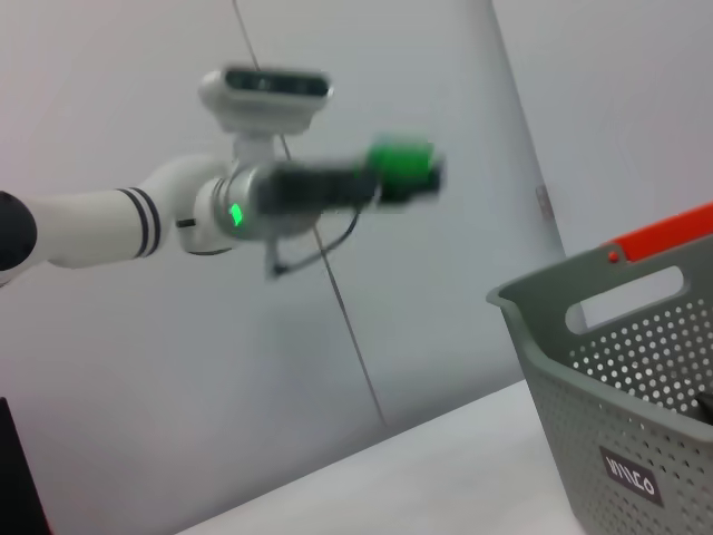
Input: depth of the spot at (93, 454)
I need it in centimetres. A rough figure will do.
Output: It's 79 centimetres away.
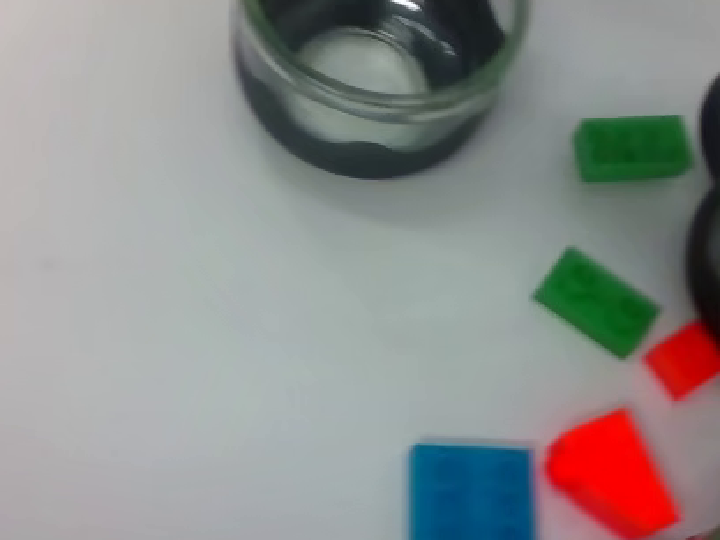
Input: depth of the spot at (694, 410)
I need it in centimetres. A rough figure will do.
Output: It's 29 centimetres away.
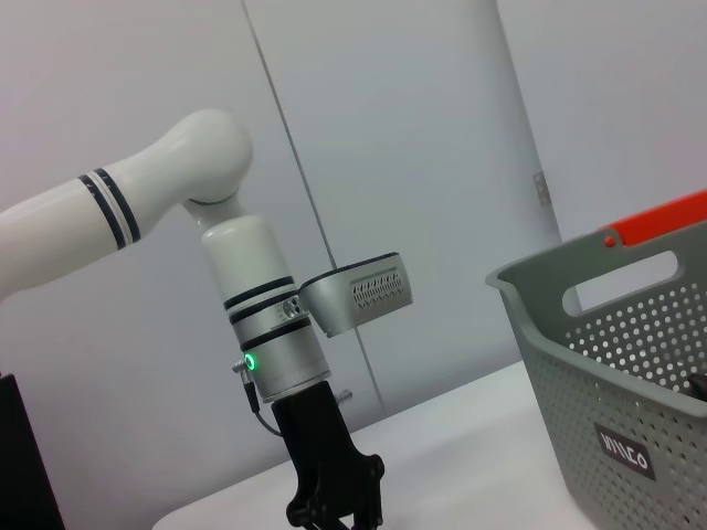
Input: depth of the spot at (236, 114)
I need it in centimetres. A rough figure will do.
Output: It's 80 centimetres away.
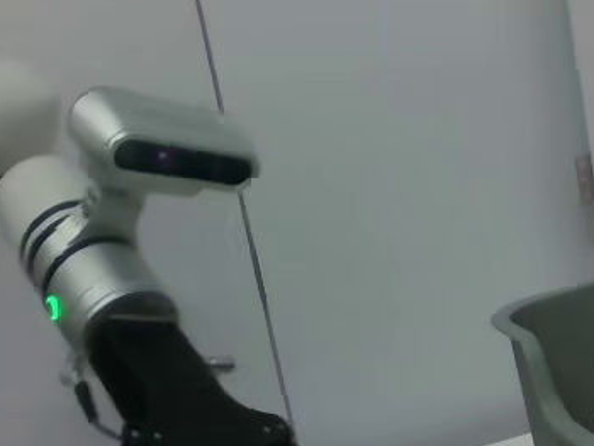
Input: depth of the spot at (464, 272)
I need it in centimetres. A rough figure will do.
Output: It's 89 centimetres away.
